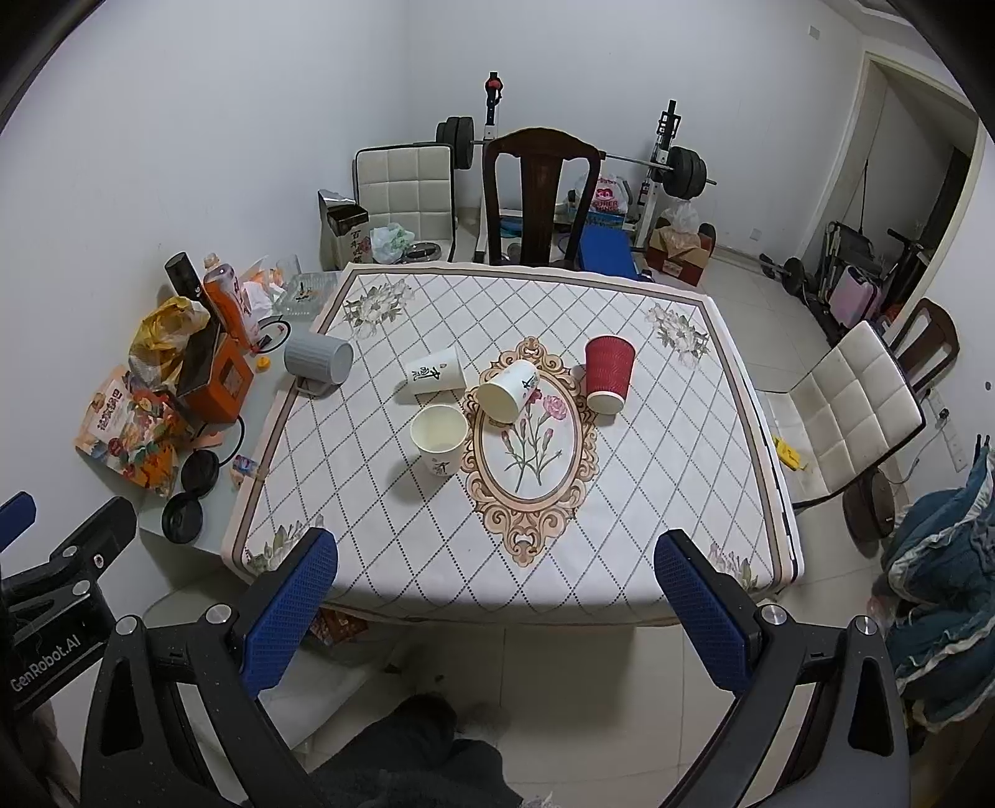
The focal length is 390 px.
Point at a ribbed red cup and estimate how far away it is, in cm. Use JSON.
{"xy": [608, 373], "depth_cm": 57.3}
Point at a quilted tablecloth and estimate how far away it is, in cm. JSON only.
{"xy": [653, 484], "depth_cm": 54.0}
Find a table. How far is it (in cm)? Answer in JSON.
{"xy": [622, 509], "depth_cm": 51.7}
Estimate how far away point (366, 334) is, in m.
0.697
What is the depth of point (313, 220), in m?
1.038
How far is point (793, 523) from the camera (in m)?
0.495
